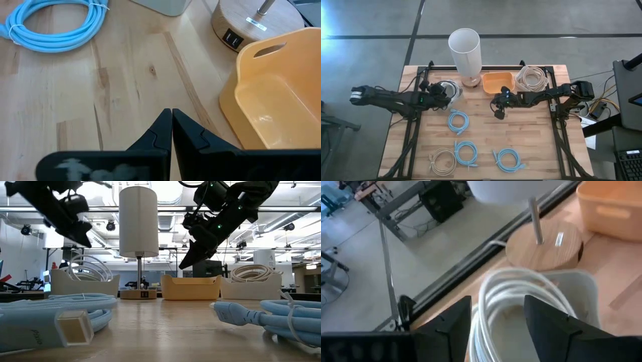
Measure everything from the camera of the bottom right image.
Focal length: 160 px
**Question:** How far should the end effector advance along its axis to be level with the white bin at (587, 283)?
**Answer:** Approx. 8.6 cm.

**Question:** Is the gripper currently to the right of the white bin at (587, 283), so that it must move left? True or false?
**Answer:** False.

